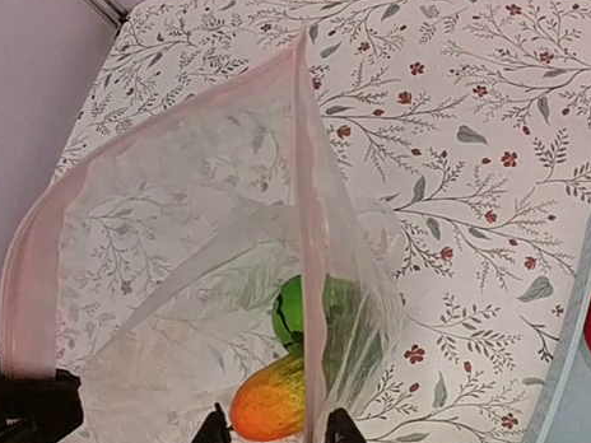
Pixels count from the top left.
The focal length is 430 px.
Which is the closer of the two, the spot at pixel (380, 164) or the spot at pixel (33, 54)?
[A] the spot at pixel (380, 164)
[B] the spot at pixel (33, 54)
A
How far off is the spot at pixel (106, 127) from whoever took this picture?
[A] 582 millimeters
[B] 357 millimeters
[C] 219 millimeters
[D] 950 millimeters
A
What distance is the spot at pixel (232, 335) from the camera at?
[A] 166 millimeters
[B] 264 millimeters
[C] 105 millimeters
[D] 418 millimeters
D
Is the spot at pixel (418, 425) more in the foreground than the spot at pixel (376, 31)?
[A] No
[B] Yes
B
